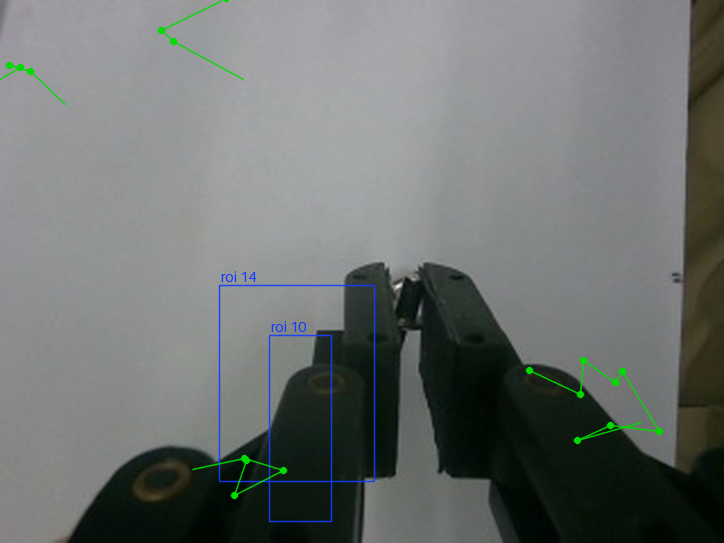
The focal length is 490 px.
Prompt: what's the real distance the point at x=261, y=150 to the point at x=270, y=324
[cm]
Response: 4.9 cm.

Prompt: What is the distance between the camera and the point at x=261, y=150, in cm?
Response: 14.0 cm.

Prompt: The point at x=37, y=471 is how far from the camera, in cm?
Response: 12.5 cm.

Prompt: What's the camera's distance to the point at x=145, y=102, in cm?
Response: 14.1 cm.

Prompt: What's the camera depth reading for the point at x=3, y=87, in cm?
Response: 14.1 cm.

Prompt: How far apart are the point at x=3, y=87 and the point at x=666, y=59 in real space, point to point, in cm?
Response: 19.7 cm.

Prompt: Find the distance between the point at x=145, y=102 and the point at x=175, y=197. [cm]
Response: 3.0 cm.

